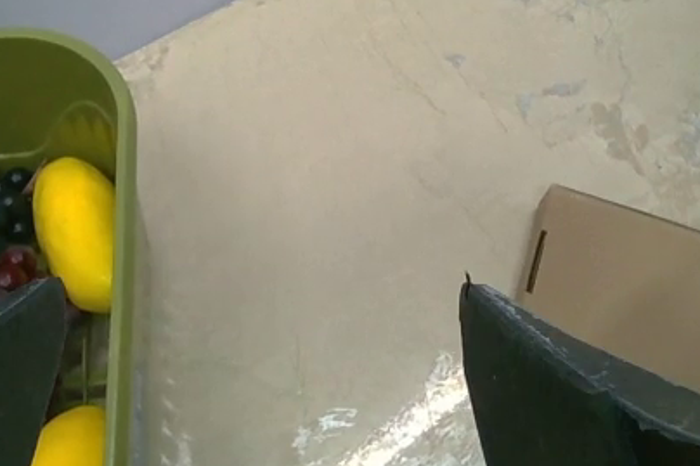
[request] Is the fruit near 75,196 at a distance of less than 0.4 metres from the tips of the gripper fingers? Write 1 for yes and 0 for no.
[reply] 1
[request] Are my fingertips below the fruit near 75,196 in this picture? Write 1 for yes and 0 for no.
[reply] 1
